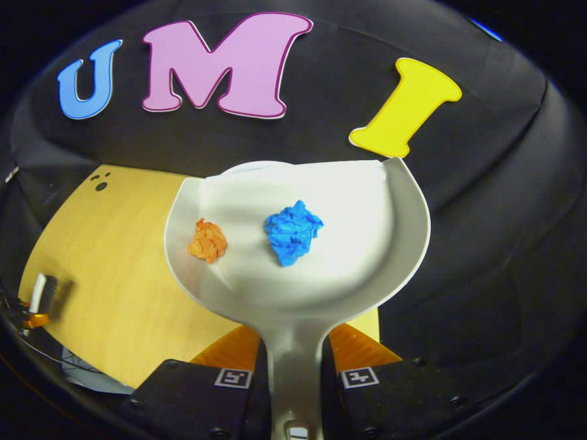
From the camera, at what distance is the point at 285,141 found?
1.393 feet

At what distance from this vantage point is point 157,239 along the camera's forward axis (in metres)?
0.401

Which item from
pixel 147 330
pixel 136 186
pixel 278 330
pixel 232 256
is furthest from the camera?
pixel 136 186

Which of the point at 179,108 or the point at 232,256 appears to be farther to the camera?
the point at 179,108

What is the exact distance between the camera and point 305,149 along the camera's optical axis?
1.443ft

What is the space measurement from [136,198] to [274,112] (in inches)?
16.68

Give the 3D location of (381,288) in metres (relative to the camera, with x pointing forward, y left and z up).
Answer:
(0.124, -0.058, -0.051)

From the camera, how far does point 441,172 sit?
0.415 metres

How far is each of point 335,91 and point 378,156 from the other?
7.46 inches

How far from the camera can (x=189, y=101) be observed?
326 millimetres

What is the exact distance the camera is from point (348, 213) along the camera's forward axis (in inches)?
6.63

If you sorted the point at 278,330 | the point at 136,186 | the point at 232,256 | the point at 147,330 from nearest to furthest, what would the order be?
1. the point at 278,330
2. the point at 232,256
3. the point at 147,330
4. the point at 136,186

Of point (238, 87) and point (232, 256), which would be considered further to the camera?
point (238, 87)

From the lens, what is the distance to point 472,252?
17.96 inches

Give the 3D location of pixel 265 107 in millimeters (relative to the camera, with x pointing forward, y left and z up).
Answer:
(351, 53, 246)

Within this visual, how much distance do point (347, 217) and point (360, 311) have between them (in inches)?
3.39

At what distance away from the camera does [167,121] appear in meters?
0.365

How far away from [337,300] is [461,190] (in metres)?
0.566

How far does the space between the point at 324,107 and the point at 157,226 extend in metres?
0.461

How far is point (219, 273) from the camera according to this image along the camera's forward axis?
16.0 cm

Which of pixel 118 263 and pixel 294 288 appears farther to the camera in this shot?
pixel 118 263

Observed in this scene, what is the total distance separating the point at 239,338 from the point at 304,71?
413 millimetres

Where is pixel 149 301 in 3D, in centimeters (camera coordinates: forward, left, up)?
(31.4, 28.2, -17.9)
